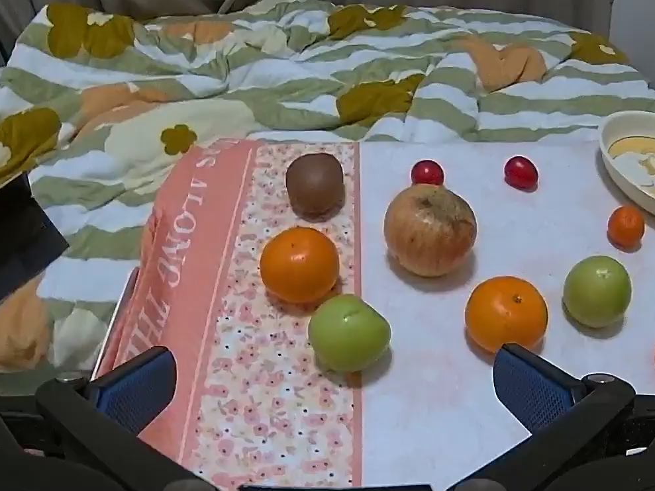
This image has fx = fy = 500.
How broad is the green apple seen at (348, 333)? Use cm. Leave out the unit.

5.0

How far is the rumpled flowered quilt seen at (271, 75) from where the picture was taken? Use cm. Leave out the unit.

101.5

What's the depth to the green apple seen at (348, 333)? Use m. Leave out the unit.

0.308

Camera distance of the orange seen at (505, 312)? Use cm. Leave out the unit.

31.3

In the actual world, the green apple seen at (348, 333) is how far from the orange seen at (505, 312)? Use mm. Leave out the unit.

105

